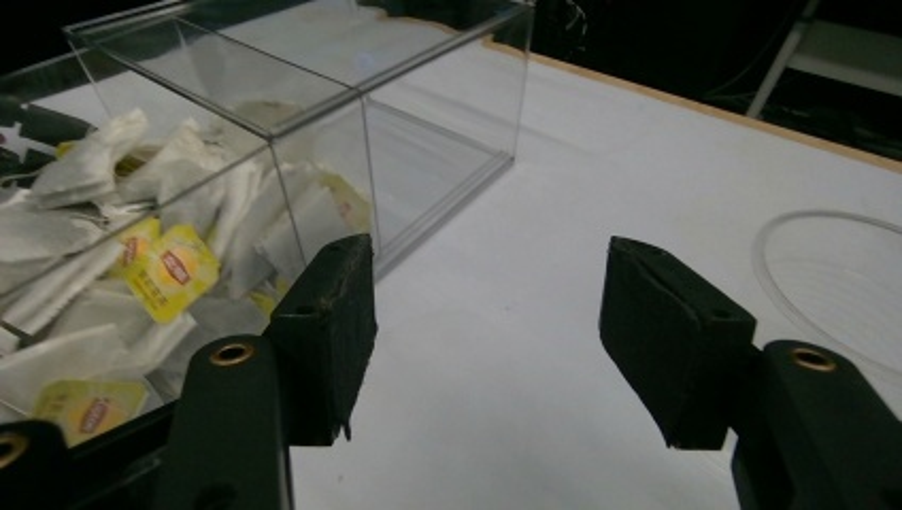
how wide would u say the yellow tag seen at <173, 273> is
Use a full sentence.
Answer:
The width of the yellow tag seen at <173, 273> is 0.030 m.
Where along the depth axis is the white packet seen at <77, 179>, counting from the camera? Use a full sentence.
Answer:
From the lens, the white packet seen at <77, 179> is about 0.196 m away.
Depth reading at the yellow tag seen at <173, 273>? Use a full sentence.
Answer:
Relative to the camera, the yellow tag seen at <173, 273> sits at a depth of 0.172 m.
